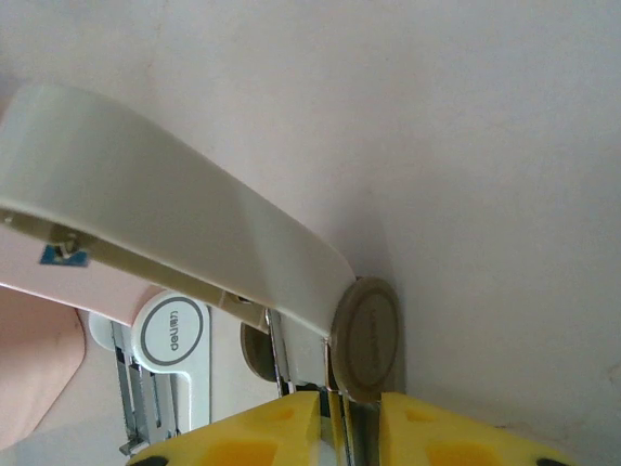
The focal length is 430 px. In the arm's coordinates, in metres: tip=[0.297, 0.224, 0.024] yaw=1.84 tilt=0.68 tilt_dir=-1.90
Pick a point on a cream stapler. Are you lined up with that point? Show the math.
Cream stapler: at (164, 211)
Where the gripper would land if lowered vertically: (350, 412)
Gap right in the picture ≈ 0.000 m
Gap up in the picture ≈ 0.044 m
Picture right, in the arm's axes = (cos(yaw), sin(yaw)) = (cos(1.84), sin(1.84)) = (-0.266, 0.964)
Picture up, in the arm's axes = (-sin(yaw), cos(yaw)) = (-0.964, -0.266)
Move = gap right × picture right + gap up × picture up = 0.000 × (-0.266, 0.964) + 0.044 × (-0.964, -0.266) = (-0.042, -0.012) m
New position = tip + move = (0.297, 0.224) + (-0.042, -0.012) = (0.255, 0.212) m
Distance to move = √((-0.042)² + (-0.012)²) = 0.044 m
Lined up (within 0.02 m)? 0.044 ≥ 0.02, so no
